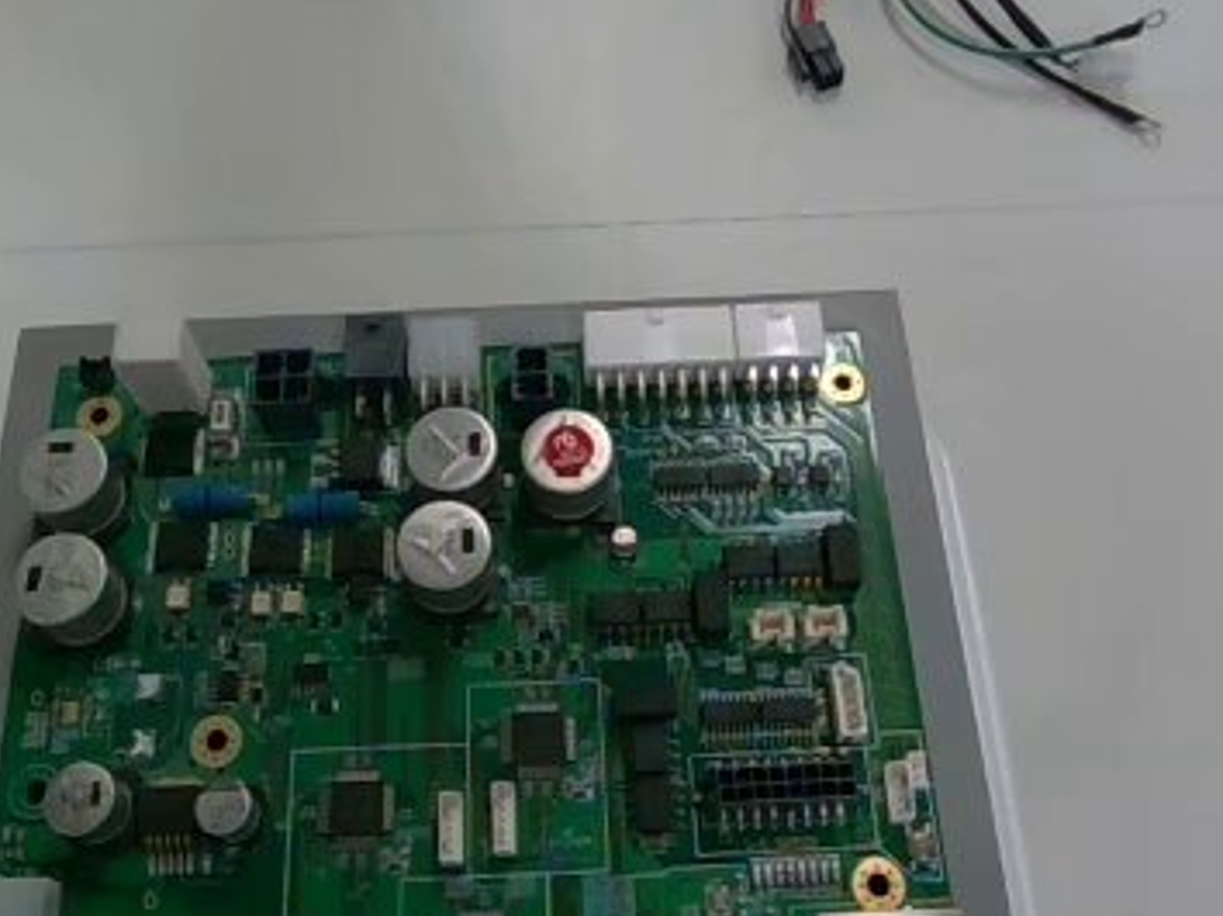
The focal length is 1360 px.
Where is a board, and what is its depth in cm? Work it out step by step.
Location: (578, 814)
Opposite edges: (3, 732), (915, 693)
Span in the image = sqrt((915 - 3)^2 + (732 - 693)^2) = 913 px
True span: about 17.2 cm
Distance = focal length * true span / span in the image = 1360 * 17.2 / 913 = 25.6 cm
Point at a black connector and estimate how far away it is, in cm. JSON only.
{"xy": [813, 53], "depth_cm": 50.6}
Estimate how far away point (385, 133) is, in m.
0.50
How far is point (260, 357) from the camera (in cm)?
28.1
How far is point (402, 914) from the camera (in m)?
0.24
